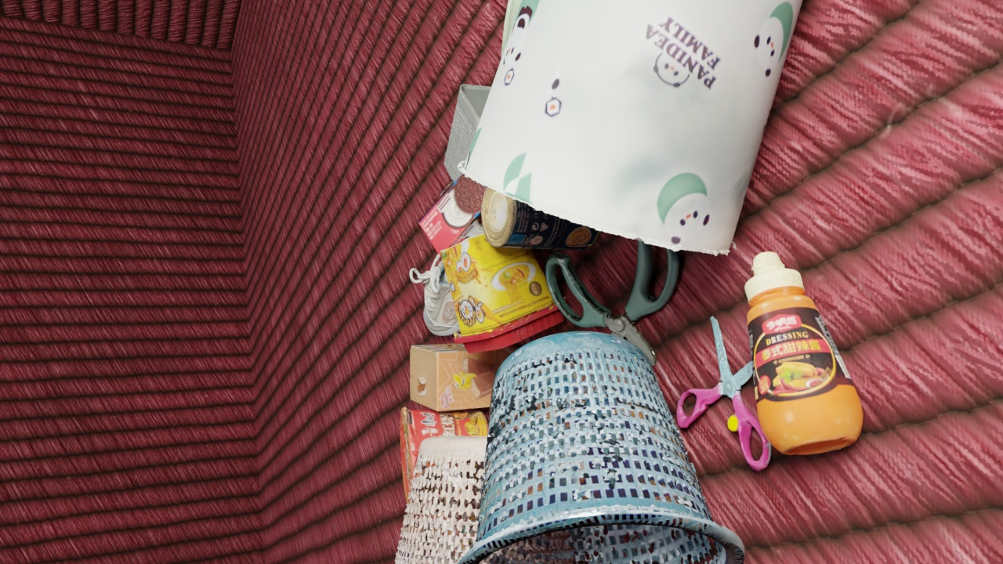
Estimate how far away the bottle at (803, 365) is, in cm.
51.8
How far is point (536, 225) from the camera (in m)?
0.727
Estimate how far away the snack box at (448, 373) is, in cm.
97.2
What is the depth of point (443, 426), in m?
0.898
